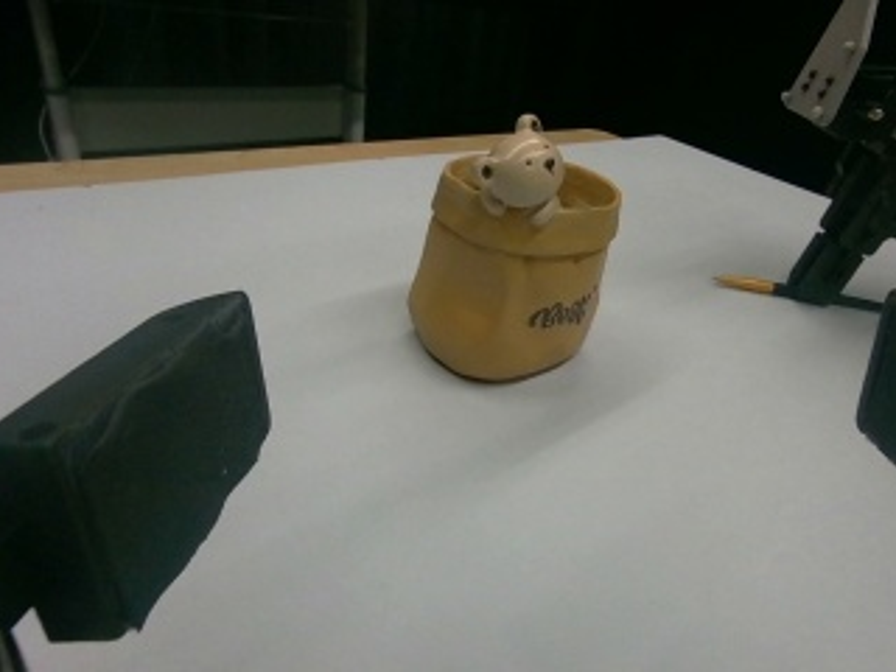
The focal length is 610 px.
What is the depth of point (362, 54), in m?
1.732
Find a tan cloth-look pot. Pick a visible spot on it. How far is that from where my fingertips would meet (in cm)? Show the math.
Where the fingertips would meet: at (574, 347), depth ≈ 11.2 cm
Tan cloth-look pot: at (513, 278), depth ≈ 23.4 cm
Ahead = object depth − fingertip depth = 23.4 − 11.2 = 12.2 cm
Right of the fingertips ≈ -1.3 cm
Down from the fingertips ≈ -2.4 cm
Total distance = √(ahead² + right² + down²) = √(12.2² + (-1.3)² + (-2.4)²) = 12.5 cm
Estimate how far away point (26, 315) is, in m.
0.248
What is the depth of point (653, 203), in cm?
51.4
